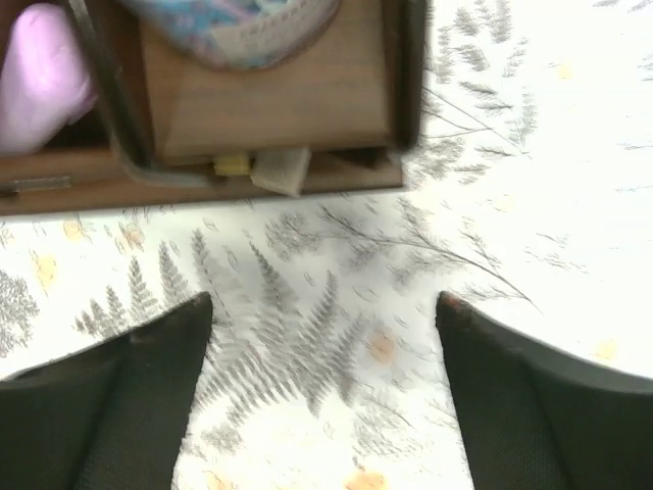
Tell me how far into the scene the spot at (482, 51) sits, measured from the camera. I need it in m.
The camera is 0.191 metres from the spot at (482, 51).
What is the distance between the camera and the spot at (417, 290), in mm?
It's roughly 207 millimetres from the lens.
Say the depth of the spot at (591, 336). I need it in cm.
I'd say 20.6 centimetres.
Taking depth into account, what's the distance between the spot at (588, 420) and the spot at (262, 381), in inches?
Straight line: 7.0 inches.
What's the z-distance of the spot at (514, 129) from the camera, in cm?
19.5 centimetres or so.
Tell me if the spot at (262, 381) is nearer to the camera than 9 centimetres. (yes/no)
No
